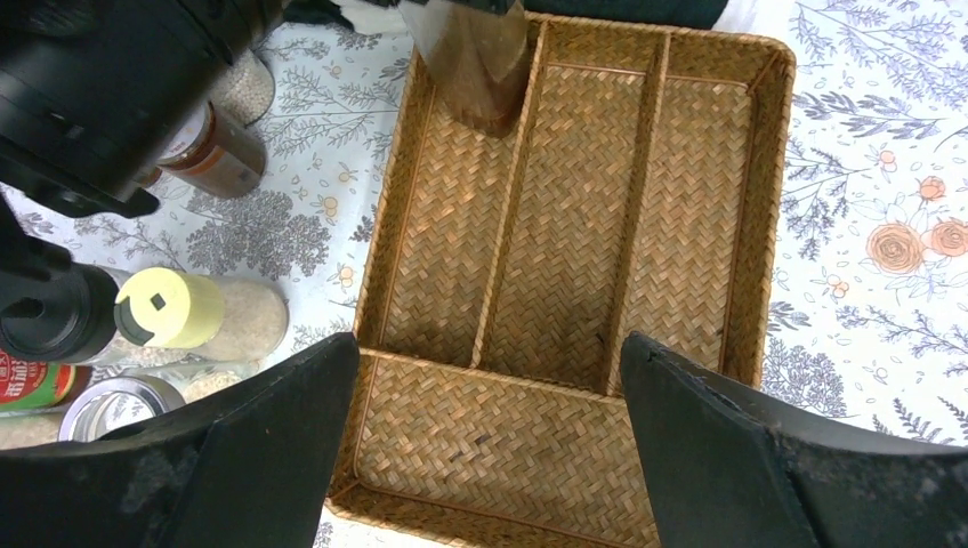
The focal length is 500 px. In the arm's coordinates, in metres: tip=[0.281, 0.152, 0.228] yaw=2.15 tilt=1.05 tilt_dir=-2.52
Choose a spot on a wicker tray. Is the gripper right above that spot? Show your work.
Wicker tray: at (573, 233)
Going straight down, the gripper lands at: (512, 357)
Error right in the picture ≈ 0.047 m
Error up in the picture ≈ 0.092 m
Picture right, in the arm's axes = (cos(yaw), sin(yaw)) = (cos(2.15), sin(2.15)) = (-0.547, 0.837)
Picture up, in the arm's axes = (-sin(yaw), cos(yaw)) = (-0.837, -0.547)
Move = error right × picture right + error up × picture up = 0.047 × (-0.547, 0.837) + 0.092 × (-0.837, -0.547) = (-0.103, -0.011) m
Target = tip + move = (0.281, 0.152) + (-0.103, -0.011) = (0.178, 0.141) m
Length of the move = √((-0.103)² + (-0.011)²) = 0.104 m
Lined up (within 0.02 m)? 0.104 ≥ 0.02, so no
